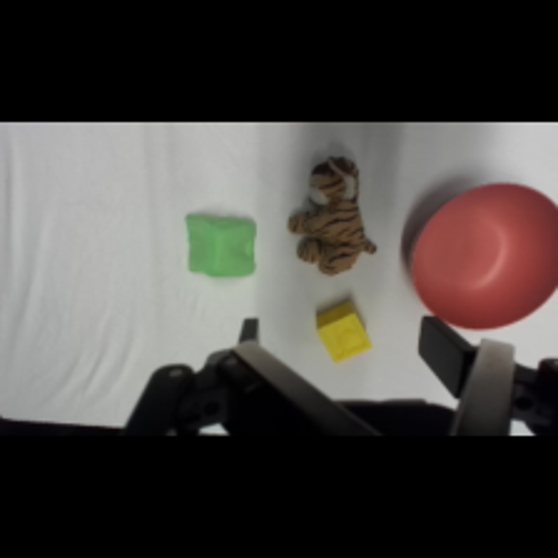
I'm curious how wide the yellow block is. about 0.06m
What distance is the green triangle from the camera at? about 0.38m
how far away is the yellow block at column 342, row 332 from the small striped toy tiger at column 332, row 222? about 0.14m
